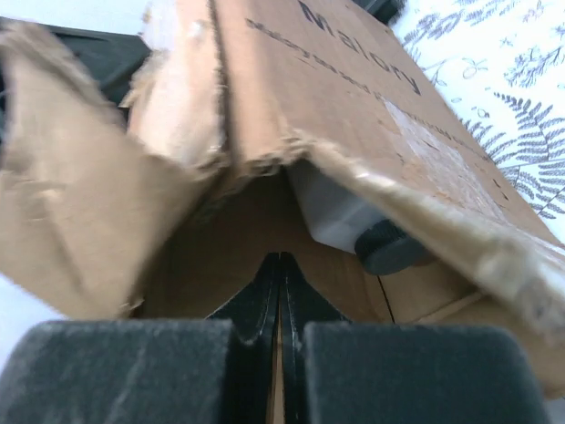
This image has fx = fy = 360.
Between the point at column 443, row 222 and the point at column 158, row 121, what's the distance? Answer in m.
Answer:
Estimated: 0.100 m.
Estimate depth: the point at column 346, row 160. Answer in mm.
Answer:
Depth: 83 mm.
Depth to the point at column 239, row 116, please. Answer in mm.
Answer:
94 mm.
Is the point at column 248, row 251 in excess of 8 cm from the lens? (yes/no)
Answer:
Yes
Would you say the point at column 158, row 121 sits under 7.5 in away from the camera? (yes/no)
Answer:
Yes
